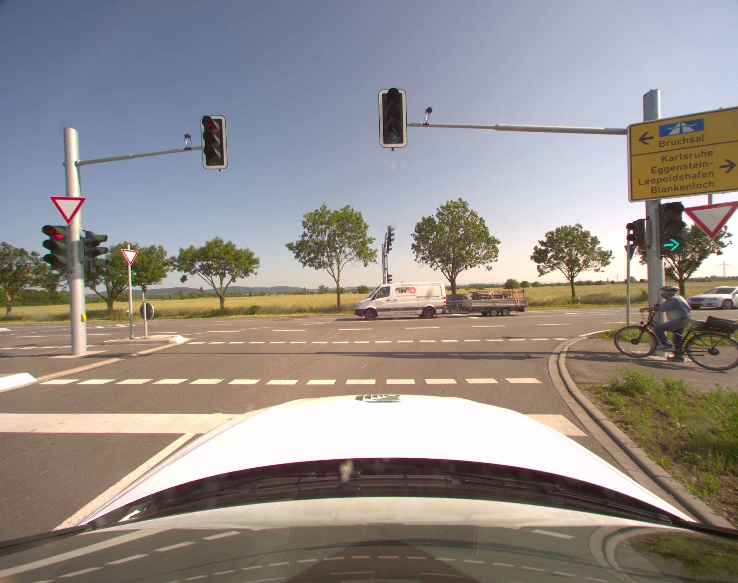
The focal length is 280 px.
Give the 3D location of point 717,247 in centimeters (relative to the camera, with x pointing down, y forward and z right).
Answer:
(-501, 3291, 4097)

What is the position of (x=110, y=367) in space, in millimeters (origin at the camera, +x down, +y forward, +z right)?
(1712, 6172, -5888)

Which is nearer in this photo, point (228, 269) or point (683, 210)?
point (683, 210)

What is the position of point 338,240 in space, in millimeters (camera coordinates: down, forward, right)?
(-5852, 32816, -4276)

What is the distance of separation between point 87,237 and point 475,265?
36.3 meters

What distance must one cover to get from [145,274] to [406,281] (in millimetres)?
33009

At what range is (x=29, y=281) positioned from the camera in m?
37.3

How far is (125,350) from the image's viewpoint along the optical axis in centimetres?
790

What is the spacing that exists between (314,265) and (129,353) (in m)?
28.4

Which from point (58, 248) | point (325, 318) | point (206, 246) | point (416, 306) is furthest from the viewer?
point (206, 246)

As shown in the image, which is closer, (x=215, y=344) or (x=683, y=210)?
(x=683, y=210)

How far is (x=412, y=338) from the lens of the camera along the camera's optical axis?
9258 millimetres

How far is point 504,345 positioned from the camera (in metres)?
7.74

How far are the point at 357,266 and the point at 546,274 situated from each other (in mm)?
23756

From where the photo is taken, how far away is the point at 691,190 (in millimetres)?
6036

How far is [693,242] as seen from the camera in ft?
102

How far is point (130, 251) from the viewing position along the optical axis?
31.3 feet

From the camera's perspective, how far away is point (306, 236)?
3105cm

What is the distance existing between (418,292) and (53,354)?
602 inches

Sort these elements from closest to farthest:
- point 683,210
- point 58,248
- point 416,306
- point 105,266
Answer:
point 683,210, point 58,248, point 105,266, point 416,306

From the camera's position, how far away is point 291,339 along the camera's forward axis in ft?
31.7

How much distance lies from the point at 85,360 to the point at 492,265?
3412cm
